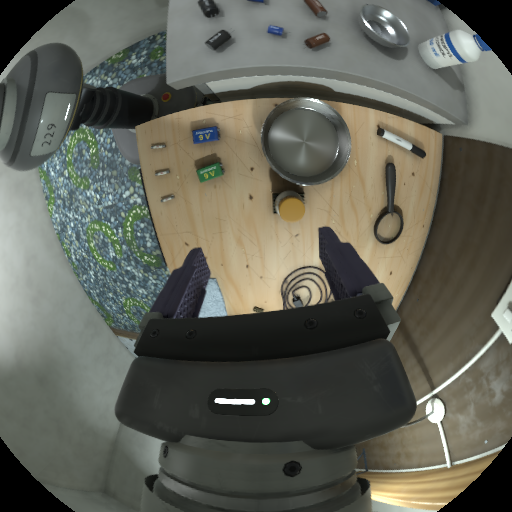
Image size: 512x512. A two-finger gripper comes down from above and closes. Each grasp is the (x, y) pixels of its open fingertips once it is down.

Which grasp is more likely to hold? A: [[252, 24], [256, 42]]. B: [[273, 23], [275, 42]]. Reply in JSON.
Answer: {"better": "B", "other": "misses"}

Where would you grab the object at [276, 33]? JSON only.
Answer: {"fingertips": [[272, 40], [278, 25]]}

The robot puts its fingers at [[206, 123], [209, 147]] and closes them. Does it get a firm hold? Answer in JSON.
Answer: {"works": true}

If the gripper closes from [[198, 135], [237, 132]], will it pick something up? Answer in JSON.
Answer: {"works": false, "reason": "finger_hits_object"}

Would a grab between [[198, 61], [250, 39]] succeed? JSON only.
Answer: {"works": false, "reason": "slips"}

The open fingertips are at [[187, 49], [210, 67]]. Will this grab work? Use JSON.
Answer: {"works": false, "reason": "misses"}

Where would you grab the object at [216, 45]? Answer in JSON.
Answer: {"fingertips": [[194, 56], [244, 32]]}

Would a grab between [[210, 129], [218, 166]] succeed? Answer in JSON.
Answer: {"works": false, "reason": "finger_hits_object"}

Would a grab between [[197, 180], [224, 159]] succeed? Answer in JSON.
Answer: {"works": true}

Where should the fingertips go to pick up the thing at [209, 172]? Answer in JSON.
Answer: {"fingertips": [[207, 159], [215, 183]]}

